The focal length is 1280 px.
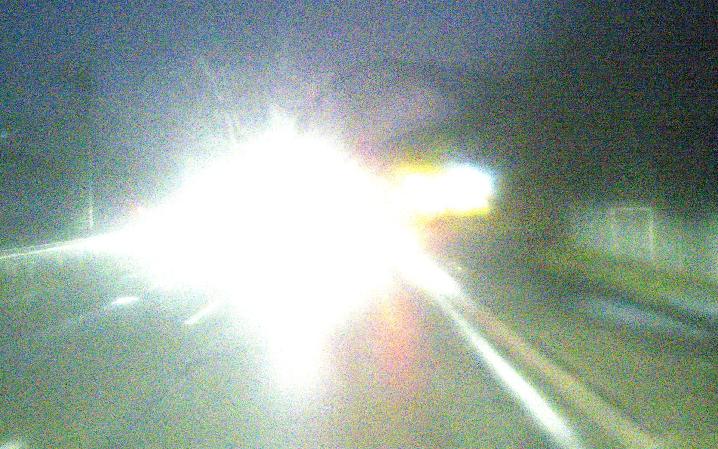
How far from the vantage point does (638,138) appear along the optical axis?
33128 mm

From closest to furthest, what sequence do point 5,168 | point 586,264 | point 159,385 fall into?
point 159,385
point 586,264
point 5,168

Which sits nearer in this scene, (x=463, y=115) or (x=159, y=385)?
(x=159, y=385)

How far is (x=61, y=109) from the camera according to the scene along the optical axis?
41.4 m

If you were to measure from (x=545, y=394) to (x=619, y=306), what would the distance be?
7320 mm

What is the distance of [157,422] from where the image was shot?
363 inches

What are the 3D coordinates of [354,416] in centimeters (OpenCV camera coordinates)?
(-1, 141, 926)

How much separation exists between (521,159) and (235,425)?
5490cm

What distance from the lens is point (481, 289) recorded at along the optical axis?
233ft

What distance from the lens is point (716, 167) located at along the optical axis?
33.7m

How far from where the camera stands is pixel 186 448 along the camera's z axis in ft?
27.4

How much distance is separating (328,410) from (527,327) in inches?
212

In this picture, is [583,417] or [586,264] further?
[586,264]

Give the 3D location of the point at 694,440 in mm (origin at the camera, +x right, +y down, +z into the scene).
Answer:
(1973, 1278, 7484)

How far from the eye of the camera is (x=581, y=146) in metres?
33.4

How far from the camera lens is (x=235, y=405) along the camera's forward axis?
1000 cm

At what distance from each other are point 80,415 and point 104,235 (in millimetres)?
32297

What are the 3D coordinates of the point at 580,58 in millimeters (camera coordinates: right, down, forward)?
(5867, -4199, 33491)

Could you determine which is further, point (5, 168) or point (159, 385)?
point (5, 168)

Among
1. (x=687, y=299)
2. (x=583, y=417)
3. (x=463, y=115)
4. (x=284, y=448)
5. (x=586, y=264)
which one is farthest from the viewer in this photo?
(x=463, y=115)

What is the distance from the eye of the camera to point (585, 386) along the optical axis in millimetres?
10153

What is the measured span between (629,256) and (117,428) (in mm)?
18885

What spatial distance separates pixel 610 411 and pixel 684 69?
2653 centimetres
